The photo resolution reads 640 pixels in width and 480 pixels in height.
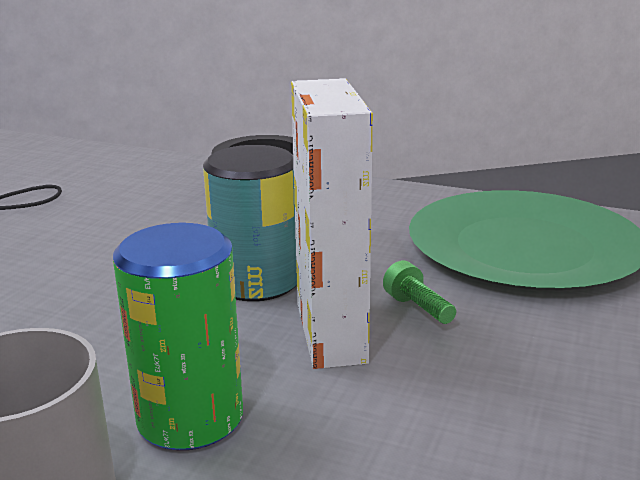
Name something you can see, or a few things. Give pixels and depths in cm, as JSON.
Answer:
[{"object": "can", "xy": [180, 333], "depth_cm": 41.7}, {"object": "plate", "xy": [528, 238], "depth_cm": 70.9}]

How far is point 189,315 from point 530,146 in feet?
10.269

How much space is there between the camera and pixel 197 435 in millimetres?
447

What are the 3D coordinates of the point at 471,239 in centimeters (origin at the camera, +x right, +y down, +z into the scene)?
(14.0, 0.0, 70.9)

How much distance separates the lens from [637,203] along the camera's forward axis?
2964 mm

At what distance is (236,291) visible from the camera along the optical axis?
2.005 feet

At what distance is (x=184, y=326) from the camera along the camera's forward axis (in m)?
0.416

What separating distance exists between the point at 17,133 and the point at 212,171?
581mm

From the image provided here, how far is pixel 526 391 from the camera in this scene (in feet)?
1.651

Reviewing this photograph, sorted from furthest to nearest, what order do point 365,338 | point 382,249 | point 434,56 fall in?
point 434,56 > point 382,249 > point 365,338

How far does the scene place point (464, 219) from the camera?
29.27 inches

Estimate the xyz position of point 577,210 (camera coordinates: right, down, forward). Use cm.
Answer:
(25.1, -2.9, 74.8)

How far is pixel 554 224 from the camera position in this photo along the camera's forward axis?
0.737m

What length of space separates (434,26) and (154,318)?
2.802m

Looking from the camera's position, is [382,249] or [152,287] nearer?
[152,287]

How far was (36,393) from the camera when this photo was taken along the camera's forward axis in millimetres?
430

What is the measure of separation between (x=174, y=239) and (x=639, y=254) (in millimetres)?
417

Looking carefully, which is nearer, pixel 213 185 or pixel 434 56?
pixel 213 185
